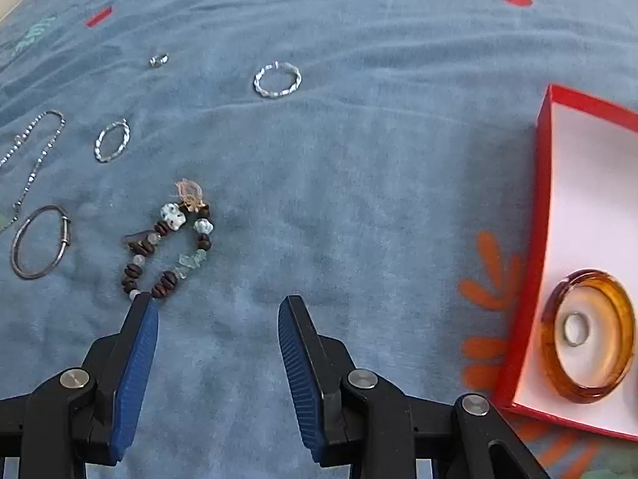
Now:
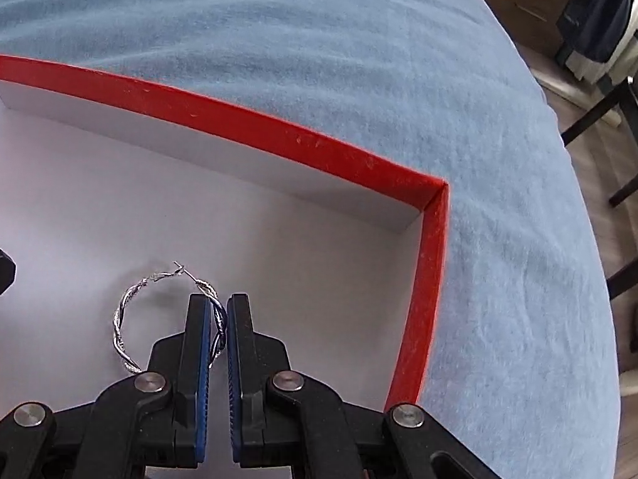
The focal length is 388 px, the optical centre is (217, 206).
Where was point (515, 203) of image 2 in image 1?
out of view
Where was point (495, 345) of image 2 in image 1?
out of view
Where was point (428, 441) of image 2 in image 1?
on the gripper
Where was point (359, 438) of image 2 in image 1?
on the gripper
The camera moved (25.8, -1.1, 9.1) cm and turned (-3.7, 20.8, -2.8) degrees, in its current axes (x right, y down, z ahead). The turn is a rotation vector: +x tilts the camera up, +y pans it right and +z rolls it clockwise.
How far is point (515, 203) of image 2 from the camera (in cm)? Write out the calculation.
In image 1: out of view, so can't triangulate
Estimated depth ≈ 15.1 cm
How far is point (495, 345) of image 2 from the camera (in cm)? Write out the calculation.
In image 1: out of view, so can't triangulate
Estimated depth ≈ 11.6 cm
